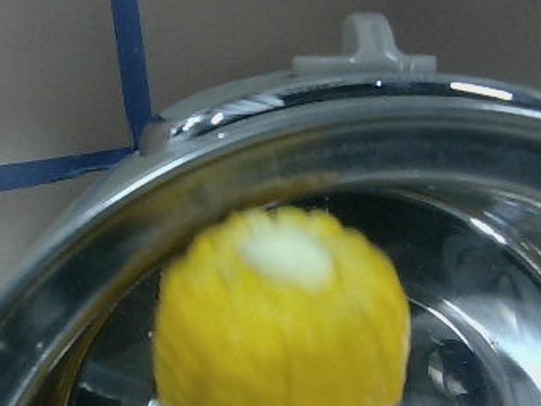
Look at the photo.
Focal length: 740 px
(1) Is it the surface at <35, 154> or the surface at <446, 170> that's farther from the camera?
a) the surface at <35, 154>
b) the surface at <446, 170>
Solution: a)
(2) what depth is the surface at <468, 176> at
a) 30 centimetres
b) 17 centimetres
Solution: b)
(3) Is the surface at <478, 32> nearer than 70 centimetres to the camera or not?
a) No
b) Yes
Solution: b)
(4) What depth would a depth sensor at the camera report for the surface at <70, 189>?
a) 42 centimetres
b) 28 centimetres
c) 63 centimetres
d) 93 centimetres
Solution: b)
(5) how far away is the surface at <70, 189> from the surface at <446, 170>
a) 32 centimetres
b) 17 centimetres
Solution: b)
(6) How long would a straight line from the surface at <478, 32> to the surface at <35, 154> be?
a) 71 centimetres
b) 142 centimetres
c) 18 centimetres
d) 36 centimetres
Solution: c)
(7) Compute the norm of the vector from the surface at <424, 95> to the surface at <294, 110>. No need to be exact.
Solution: 3 centimetres
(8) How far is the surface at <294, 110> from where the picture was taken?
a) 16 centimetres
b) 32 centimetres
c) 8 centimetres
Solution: a)
